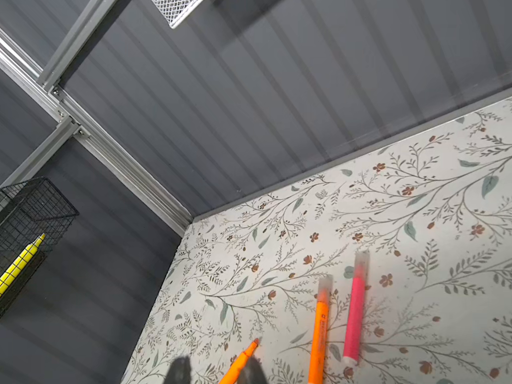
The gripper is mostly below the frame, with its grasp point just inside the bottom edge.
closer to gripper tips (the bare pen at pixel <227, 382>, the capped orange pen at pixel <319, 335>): capped orange pen
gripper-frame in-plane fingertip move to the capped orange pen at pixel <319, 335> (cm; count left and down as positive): (-13, 24)
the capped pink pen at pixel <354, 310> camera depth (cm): 39
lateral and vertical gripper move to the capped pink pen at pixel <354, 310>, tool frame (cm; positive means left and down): (-16, 21)
